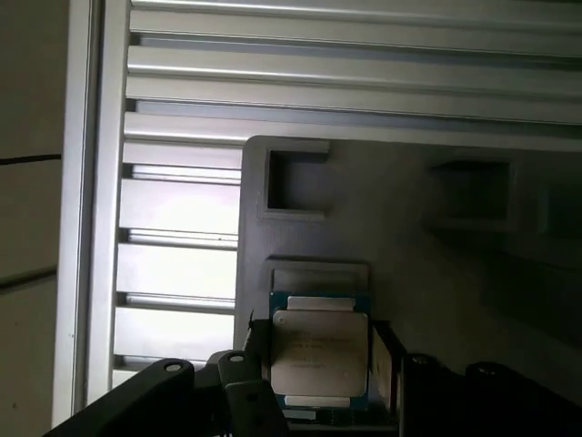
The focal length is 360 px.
How far from the camera would you say the surface at [279, 349] is in m? Tell me briefly. Answer: 0.156 m.
What is the true 3D distance from the surface at [279, 349] to the surface at [114, 370] in m? Tell me briefly. Answer: Around 0.130 m.
depth of the surface at [373, 25]
Answer in m. Tell me briefly. Answer: About 0.214 m.
Report the depth value at the surface at [346, 211]. Answer in m. Tell me briefly. Answer: Maybe 0.210 m.
please estimate depth for the surface at [114, 370]
Answer in m. Tell me briefly. Answer: Looks like 0.223 m.
What's the distance from my viewpoint to the surface at [522, 357] in m? Tell me briefly. Answer: Its depth is about 0.213 m.
Depth reading at the surface at [134, 84] in m? Tell me briefly. Answer: I'd say 0.217 m.
